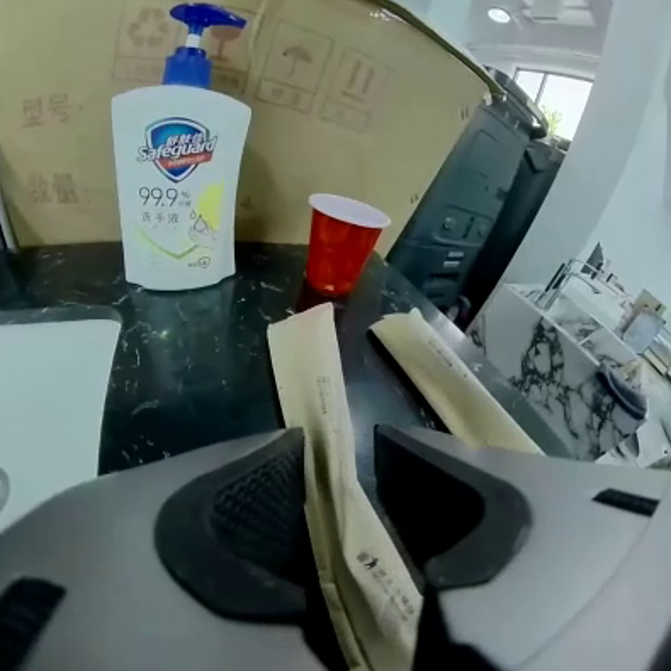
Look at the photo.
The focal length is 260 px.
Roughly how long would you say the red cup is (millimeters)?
95 millimetres
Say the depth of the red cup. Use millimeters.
212 millimetres
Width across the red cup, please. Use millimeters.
59 millimetres
